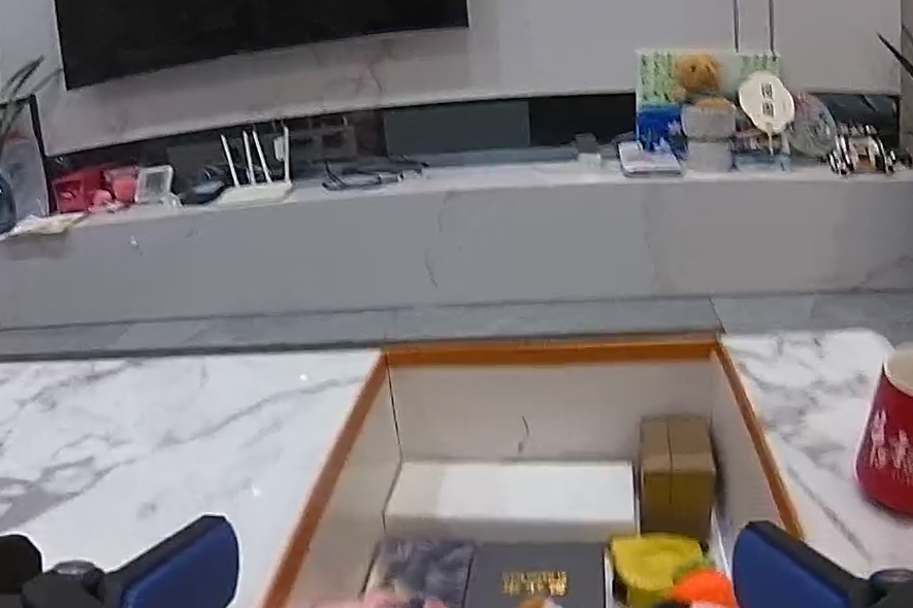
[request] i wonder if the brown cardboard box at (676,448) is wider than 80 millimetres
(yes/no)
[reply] No.
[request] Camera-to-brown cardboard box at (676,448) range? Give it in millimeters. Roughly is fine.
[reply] 442 millimetres.
